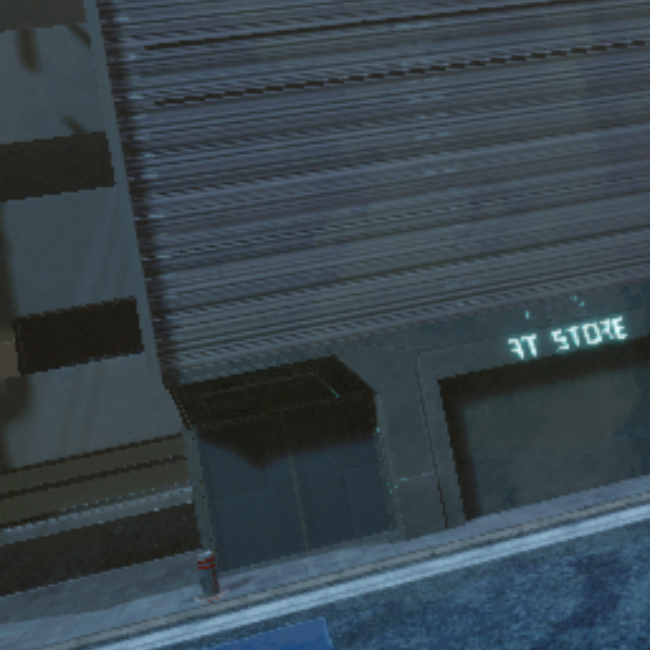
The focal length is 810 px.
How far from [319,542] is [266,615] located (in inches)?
105

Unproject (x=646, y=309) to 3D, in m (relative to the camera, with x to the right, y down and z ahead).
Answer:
(5.14, -0.25, 12.28)

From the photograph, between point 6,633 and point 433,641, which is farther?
point 6,633

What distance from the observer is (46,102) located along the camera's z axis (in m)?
14.8

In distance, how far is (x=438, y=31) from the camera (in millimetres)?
12269

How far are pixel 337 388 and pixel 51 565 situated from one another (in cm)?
585

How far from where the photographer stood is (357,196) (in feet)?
39.6

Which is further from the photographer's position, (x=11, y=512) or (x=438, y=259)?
(x=11, y=512)

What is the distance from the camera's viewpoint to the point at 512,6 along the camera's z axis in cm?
1242

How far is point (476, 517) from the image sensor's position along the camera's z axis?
481 inches

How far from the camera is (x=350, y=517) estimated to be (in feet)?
41.6

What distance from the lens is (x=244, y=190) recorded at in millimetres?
11982

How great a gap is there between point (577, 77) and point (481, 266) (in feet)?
11.5

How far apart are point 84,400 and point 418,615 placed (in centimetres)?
797

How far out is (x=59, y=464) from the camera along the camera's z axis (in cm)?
1509

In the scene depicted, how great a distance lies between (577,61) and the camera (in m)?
12.4

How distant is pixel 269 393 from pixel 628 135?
699 centimetres

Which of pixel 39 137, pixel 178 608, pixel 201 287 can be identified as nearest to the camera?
pixel 178 608

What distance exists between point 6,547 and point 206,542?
3569 mm

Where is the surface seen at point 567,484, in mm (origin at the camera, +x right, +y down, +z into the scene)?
(3830, 2455, 12337)

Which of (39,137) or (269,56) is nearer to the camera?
(269,56)

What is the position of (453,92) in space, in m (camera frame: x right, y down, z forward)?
(2.06, -3.64, 12.25)

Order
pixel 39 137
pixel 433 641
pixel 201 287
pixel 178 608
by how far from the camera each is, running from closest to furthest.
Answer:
pixel 433 641 → pixel 178 608 → pixel 201 287 → pixel 39 137
